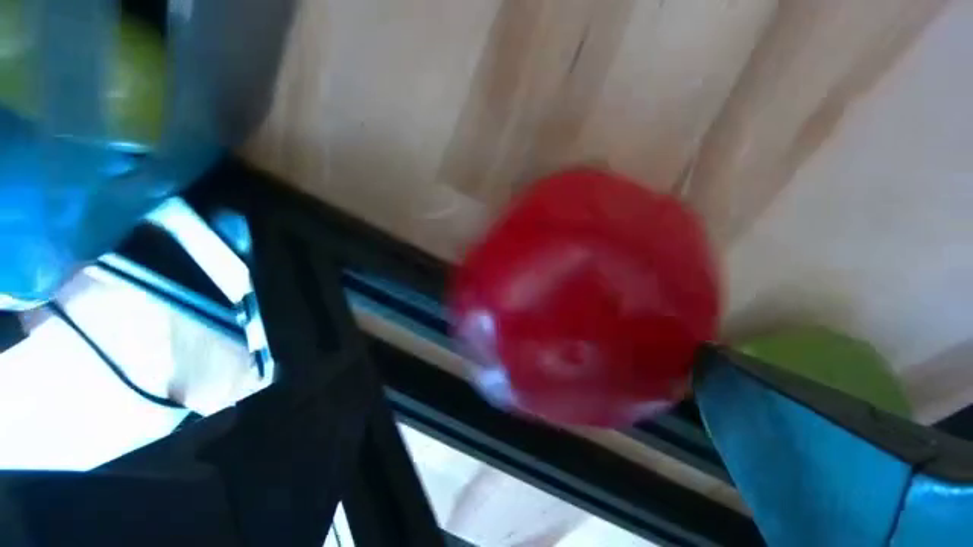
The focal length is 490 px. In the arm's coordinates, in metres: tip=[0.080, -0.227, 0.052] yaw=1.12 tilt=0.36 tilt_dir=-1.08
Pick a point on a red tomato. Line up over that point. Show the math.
Red tomato: at (586, 297)
Going straight down, the gripper lands at: (543, 330)
Error right in the picture ~ 0.009 m
Error up in the picture ~ 0.007 m
Picture right, in the arm's axes = (cos(yaw), sin(yaw)) = (cos(1.12), sin(1.12)) = (0.436, 0.900)
Picture up, in the arm's axes = (-sin(yaw), cos(yaw)) = (-0.900, 0.436)
Move = error right * picture right + error up * picture up = 0.009 * (0.436, 0.900) + 0.007 * (-0.900, 0.436) = (-0.002, 0.011) m
Target = tip + move = (0.080, -0.227) + (-0.002, 0.011) = (0.078, -0.216) m
Distance to move = sqrt((-0.002)**2 + 0.011**2) = 0.011 m
Lined up to begin with (within 0.02 m)? 0.011 < 0.02, so yes
